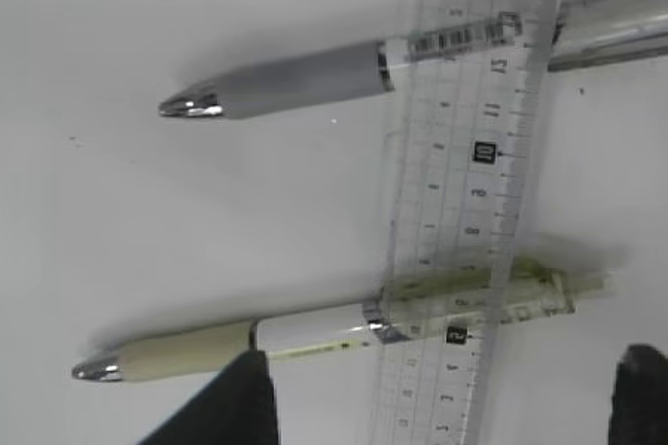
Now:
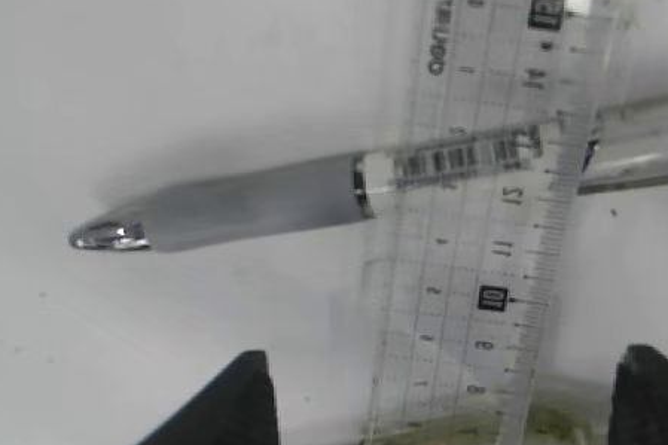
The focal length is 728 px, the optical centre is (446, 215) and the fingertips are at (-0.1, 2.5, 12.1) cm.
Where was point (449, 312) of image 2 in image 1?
[451, 163]
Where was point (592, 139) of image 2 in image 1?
[560, 22]
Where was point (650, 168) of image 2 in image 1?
[606, 46]
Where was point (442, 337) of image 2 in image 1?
[445, 185]
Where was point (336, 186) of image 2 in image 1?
[365, 65]
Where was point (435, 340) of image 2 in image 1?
[439, 188]
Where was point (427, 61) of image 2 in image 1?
out of view
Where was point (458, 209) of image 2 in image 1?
[457, 77]
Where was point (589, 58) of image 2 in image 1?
out of view
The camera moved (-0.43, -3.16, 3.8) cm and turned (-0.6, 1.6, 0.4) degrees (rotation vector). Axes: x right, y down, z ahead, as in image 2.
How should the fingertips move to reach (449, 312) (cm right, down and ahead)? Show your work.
Same point in image 1: (451, 163)
Lens distortion: small
With the camera's turn undone = (451, 163) rotated by (0.6, -1.6, -0.4) degrees = (430, 155)
Shift in y = 155 - 312 = -157 px
Pixels from centre = 155 - 215 = -60 px
Depth = (focal length * move down - pixels from centre * move ahead) / shift = (728 * (-3.16) - (-60) * 3.8) / (-157) = (-2300.48 - (-228)) / (-157) = -2072.48 / (-157) = 13.2 cm
Right of the camera = (x - centre x) * depth / focal length = (449 - 446) * 13.2 / 728 = 0.1 cm
Down from the camera = (y - centre y) * depth / focal length = (312 - 215) * 13.2 / 728 = 1.8 cm
Offset = (right, down, depth) - fingertips = (0.1, 1.8, 13.2) - (-0.1, 2.5, 12.1) = (0.2, -0.7, 1.1) cm
If I closed now, would that point be between the fingertips? maybe
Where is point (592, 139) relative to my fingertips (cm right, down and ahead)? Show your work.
Same point in image 1: (560, 22)
Lens distortion: small
With the camera's turn undone = (560, 22) rotated by (0.6, -1.6, -0.4) degrees = (538, 14)
Shift in y = 14 - 139 = -125 px
Pixels from centre = 14 - 215 = -201 px
Depth = (focal length * move down - pixels from centre * move ahead) / shift = (728 * (-3.16) - (-201) * 3.8) / (-125) = (-2300.48 - (-763.8)) / (-125) = -1536.68 / (-125) = 12.3 cm
Right of the camera = (x - centre x) * depth / focal length = (592 - 446) * 12.3 / 728 = 2.5 cm
Down from the camera = (y - centre y) * depth / focal length = (139 - 215) * 12.3 / 728 = -1.3 cm
Offset = (right, down, depth) - fingertips = (2.5, -1.3, 12.3) - (-0.1, 2.5, 12.1) = (2.6, -3.8, 0.2) cm
If I closed now, would that point be between the fingertips? no
